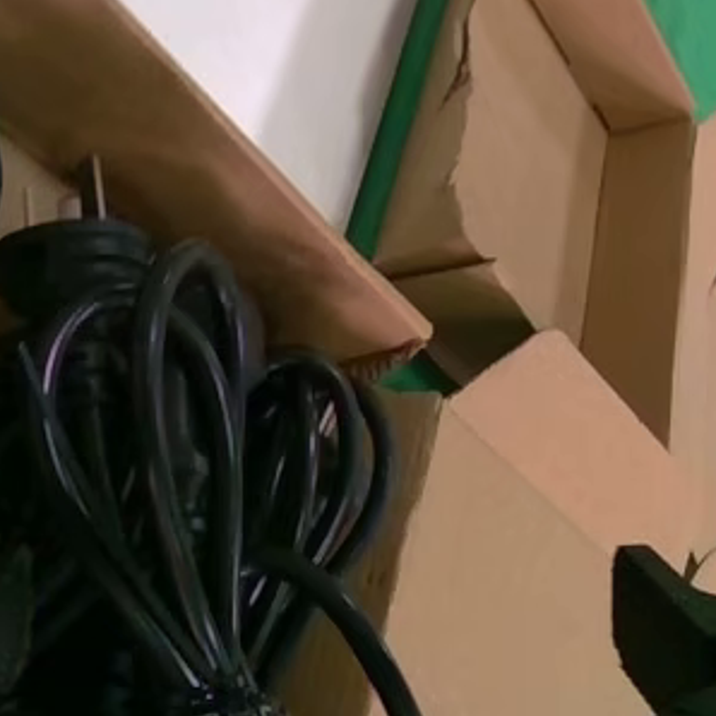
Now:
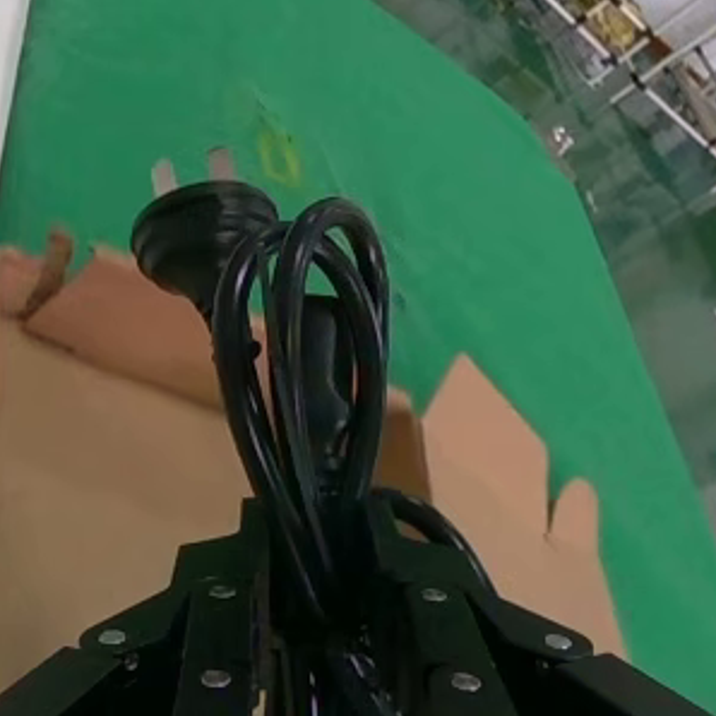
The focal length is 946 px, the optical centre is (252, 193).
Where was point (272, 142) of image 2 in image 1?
out of view
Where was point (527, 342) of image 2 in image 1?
out of view
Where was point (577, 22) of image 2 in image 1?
out of view
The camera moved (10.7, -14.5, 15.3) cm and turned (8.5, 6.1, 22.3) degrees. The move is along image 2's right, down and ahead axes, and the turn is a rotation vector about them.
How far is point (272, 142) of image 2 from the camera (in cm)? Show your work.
Same point in image 1: out of view, so can't triangulate
Depth by eye: about 58.7 cm
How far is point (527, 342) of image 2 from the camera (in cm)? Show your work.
Same point in image 1: out of view, so can't triangulate
Depth by eye: about 66.9 cm
